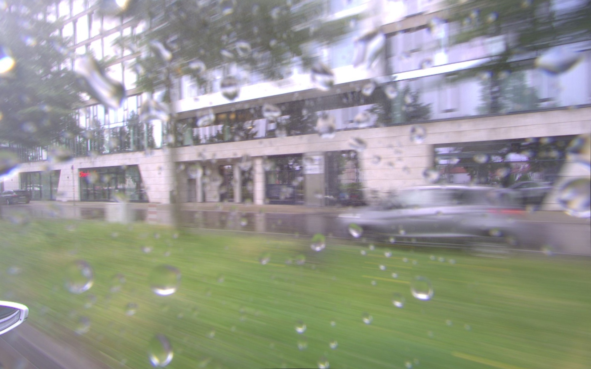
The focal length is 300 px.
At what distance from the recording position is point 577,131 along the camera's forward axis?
13.6m

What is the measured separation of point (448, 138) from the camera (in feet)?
52.6

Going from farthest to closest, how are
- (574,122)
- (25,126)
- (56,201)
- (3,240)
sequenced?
(56,201), (574,122), (25,126), (3,240)

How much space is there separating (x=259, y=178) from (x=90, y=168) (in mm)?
22045

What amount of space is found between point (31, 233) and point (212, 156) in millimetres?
16220

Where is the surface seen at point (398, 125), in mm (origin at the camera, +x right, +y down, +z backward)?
(5835, -3515, -17220)

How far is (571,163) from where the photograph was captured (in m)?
13.8

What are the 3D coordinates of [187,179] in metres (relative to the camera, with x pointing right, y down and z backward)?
(-9.82, -0.96, -27.49)

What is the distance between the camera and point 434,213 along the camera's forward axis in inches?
245

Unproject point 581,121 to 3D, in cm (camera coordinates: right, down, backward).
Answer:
(1282, -294, -1355)

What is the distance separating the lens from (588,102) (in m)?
13.9

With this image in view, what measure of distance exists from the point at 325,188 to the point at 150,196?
26734 mm

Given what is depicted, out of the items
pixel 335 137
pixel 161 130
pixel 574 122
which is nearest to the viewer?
pixel 574 122

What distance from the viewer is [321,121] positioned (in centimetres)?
443

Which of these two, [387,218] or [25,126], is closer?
[387,218]

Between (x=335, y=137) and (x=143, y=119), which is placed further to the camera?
(x=143, y=119)

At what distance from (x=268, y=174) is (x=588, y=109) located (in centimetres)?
1795

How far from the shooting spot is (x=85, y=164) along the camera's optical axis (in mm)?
32362

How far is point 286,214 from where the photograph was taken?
1568 cm

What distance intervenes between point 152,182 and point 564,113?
1131 inches

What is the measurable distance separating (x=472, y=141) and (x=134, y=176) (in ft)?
93.6

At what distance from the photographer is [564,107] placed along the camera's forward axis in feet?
45.8

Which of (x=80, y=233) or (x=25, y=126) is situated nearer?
(x=80, y=233)
